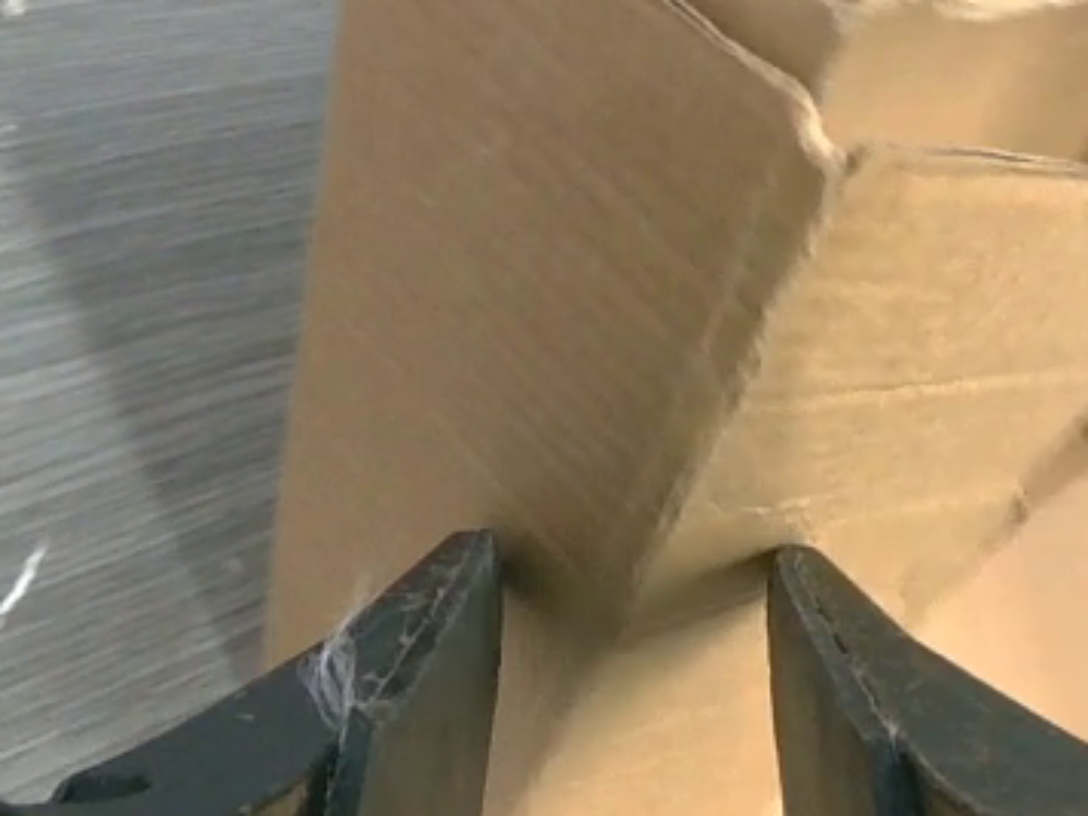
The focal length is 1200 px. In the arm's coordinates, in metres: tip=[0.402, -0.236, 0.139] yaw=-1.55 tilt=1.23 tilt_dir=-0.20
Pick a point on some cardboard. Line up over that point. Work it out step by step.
Cardboard: pixel (805, 105)
Where the gripper would land: (622, 550)
Offset right in the image ~ -0.021 m (measured in the arm's xy plane; from this camera angle, the point appears right of the landing spot)
Offset up in the image ~ 0.024 m
Image right, in the arm's axes = (cos(yaw), sin(yaw)) = (cos(-1.55), sin(-1.55)) = (0.021, -1.000)
Image up, in the arm's axes = (-sin(yaw), cos(yaw)) = (1.000, 0.021)
Move = offset right * image right + offset up * image up = -0.021 * (0.021, -1.000) + 0.024 * (1.000, 0.021) = (0.024, 0.022) m
Target = tip + move = (0.402, -0.236) + (0.024, 0.022) = (0.426, -0.214) m
Distance to move = sqrt(0.024**2 + 0.022**2) = 0.033 m
Lined up before moving (within 0.02 m)? 0.033 >= 0.02, so no
